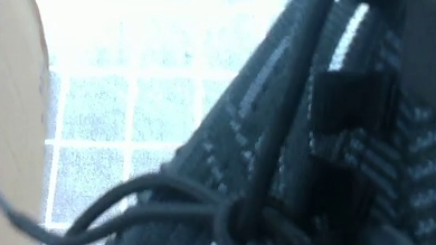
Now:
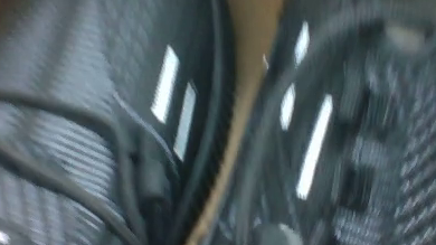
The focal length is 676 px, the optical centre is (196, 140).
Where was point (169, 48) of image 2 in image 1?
out of view
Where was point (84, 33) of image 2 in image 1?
out of view
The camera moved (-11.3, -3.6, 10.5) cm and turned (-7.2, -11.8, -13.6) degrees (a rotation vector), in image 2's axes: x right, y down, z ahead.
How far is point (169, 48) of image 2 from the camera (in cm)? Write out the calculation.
In image 1: out of view, so can't triangulate
Estimated depth ≈ 22.2 cm
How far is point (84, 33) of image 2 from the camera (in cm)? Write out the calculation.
In image 1: out of view, so can't triangulate
Estimated depth ≈ 21.5 cm
